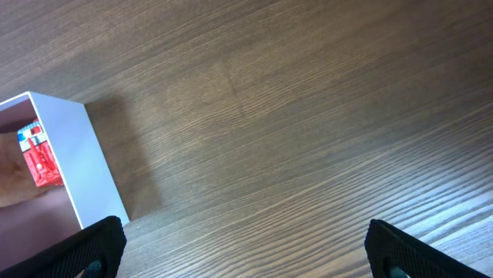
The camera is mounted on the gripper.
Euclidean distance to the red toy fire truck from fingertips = 330 millimetres.
